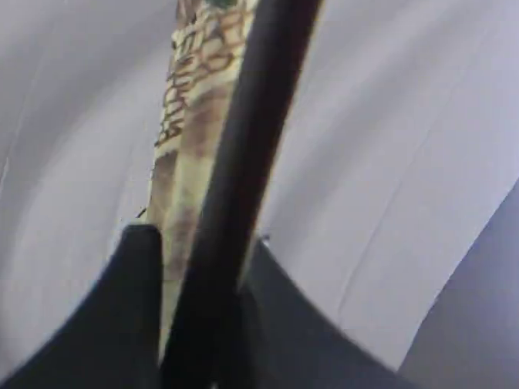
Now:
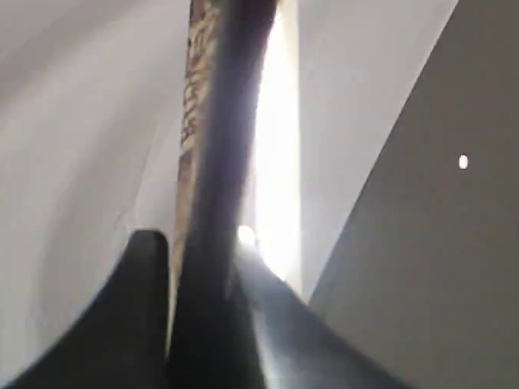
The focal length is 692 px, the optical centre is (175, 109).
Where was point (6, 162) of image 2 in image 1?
[146, 107]
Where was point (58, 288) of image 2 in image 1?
hidden
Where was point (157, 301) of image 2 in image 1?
on the gripper
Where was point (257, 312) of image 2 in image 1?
on the gripper
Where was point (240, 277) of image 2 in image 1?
on the gripper
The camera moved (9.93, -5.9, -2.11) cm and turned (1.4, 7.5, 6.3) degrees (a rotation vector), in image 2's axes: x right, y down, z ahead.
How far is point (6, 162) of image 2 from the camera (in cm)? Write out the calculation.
Same point in image 1: (146, 107)
Lens distortion: small
Without the rotation = (146, 107) rotated by (-1.4, -7.5, -6.3) degrees = (55, 132)
Shift in x = 55 − 6 = 49 px
Pixels from centre = 55 − 175 = -120 px
Depth = (focal length × move right − pixels from centre × move ahead) / shift = (692 × 9.93 − (-120) × (-2.11)) / 49 = (6871.56 − 253.2) / 49 = 6618.36 / 49 = 135.1 cm
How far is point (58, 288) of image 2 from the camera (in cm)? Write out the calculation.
Same point in image 1: hidden, so can't triangulate
Depth by eye ≈ 149.8 cm
